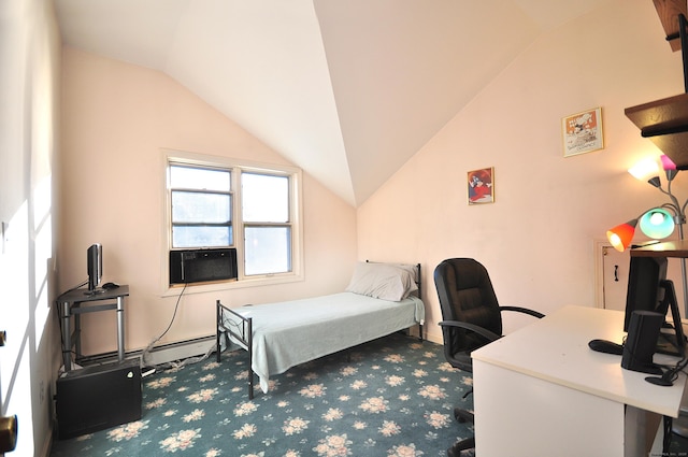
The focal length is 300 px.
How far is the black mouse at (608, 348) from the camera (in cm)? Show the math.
Endpoints: (588, 343), (623, 350)
Physical span ≈ 15.9 cm
Apparent span = √((623 - 588)² + (350 - 343)²) = 36 px
Distance from the camera = focal length × physical span / apparent span = 300 × 15.9 / 36 = 132.5 cm
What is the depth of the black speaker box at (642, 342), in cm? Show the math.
Endpoints: (642, 310), (642, 372)
Physical span ≈ 23.6 cm
Apparent span = 372 - 310 = 62 px
Distance from the camera = focal length × physical span / apparent span = 300 × 23.6 / 62 = 114.2 cm
